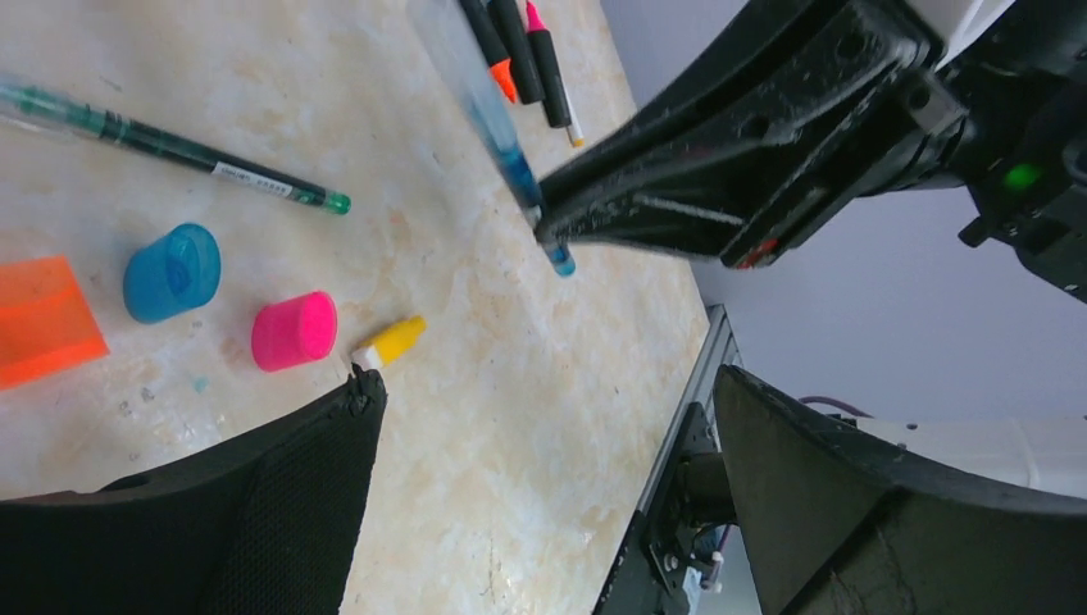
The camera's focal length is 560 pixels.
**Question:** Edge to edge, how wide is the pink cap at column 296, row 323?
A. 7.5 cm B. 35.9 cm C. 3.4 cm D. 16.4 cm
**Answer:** C.

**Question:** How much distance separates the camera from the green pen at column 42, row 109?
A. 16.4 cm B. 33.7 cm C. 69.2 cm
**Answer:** A.

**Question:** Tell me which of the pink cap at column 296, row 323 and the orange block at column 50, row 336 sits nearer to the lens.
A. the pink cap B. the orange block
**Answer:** B.

